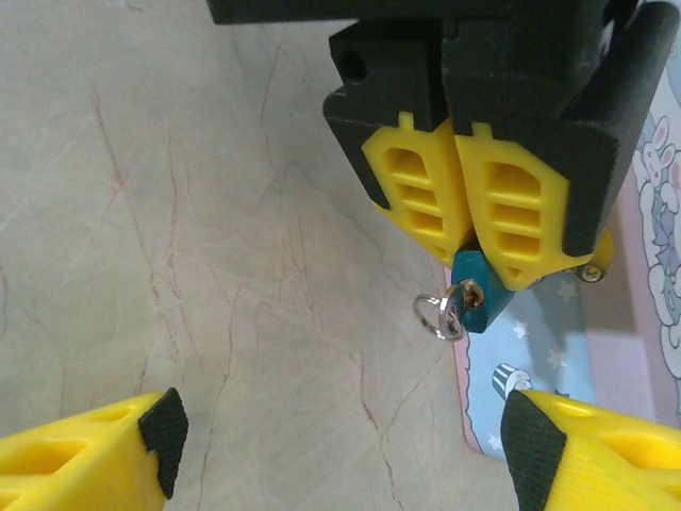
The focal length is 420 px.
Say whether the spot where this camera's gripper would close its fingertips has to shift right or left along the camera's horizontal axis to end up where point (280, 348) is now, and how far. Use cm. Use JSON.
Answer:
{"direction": "left", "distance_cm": 2.0}

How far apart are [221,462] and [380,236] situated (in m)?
0.10

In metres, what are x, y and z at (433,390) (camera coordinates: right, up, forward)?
(0.040, -0.055, 0.172)

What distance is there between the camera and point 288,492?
13.6cm

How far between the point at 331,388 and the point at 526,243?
86 millimetres

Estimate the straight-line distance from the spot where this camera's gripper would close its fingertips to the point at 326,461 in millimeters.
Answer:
63

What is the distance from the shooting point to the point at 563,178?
68 millimetres

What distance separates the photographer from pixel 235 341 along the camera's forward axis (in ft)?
0.43

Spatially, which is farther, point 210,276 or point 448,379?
point 448,379

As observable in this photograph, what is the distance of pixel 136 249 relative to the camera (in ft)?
0.40

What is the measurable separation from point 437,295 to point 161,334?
11.1cm

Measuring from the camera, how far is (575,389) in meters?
0.13

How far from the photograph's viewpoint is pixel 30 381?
0.10 metres

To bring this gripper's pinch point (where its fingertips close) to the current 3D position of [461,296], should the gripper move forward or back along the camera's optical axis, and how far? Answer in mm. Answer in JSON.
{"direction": "forward", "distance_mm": 18}

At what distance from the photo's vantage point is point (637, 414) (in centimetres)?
11.7

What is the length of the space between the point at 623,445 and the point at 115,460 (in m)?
0.09

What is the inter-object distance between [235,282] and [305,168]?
4.9 centimetres

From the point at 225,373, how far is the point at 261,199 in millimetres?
58

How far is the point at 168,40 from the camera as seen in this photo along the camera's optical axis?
13.1 cm

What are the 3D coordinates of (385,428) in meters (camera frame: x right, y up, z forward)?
(0.019, -0.065, 0.158)

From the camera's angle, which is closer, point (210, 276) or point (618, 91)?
point (618, 91)

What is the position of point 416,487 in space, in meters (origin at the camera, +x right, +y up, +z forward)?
(0.032, -0.090, 0.163)

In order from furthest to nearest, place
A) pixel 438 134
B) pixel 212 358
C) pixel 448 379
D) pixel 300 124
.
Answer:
pixel 448 379
pixel 300 124
pixel 212 358
pixel 438 134

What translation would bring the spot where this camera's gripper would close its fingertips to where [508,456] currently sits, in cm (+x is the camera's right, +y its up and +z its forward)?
(3.7, -0.9, -0.1)

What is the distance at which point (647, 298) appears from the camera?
0.391 ft

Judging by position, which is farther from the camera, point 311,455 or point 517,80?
point 311,455

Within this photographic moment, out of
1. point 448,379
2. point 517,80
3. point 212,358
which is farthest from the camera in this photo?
point 448,379
